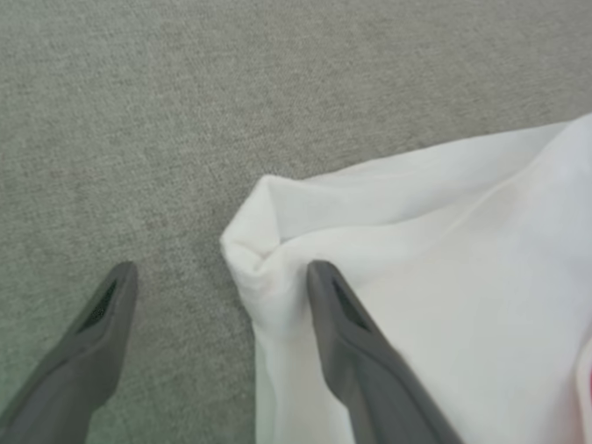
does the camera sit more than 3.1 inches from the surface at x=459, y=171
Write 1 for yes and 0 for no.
1
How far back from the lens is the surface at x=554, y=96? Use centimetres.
Maybe 21.0 centimetres.
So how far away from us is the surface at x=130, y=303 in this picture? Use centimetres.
Its depth is about 9.4 centimetres.
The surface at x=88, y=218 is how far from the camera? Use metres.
Maybe 0.107 metres.
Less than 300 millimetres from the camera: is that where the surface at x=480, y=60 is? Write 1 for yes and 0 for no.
1
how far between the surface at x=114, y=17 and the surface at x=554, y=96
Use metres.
Somewhere around 0.186 metres.
